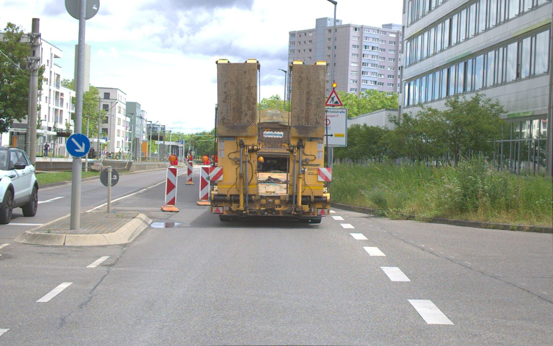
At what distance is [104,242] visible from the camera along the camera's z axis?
53.0 ft

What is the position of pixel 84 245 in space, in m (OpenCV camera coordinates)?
(-3.07, 1.23, 15.97)

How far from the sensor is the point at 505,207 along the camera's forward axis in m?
22.1

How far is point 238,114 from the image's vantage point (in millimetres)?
20087

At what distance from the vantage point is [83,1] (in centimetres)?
1696

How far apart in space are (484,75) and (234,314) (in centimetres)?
5074

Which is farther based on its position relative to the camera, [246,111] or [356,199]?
[356,199]

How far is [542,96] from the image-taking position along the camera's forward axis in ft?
154

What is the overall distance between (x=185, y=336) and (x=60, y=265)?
549 cm

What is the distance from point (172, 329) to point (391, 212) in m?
16.9

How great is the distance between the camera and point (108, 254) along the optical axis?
15030 millimetres

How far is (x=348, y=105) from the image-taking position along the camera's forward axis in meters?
41.7

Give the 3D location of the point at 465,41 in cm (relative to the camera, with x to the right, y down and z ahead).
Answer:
(1217, -811, 6287)

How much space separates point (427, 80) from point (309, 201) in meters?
55.4

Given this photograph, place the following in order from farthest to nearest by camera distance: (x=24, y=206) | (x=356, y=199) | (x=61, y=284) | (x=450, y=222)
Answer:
(x=356, y=199) > (x=450, y=222) > (x=24, y=206) > (x=61, y=284)

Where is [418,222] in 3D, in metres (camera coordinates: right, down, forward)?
(3.45, 1.26, 23.65)

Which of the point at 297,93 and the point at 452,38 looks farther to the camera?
the point at 452,38

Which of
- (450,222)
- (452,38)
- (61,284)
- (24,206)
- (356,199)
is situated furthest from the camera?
(452,38)

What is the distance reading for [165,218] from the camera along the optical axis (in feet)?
76.3

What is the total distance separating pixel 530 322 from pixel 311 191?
1110 centimetres

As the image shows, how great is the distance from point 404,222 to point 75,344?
55.3 ft

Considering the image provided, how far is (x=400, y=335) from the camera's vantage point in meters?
8.59

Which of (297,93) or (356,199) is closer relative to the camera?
(297,93)
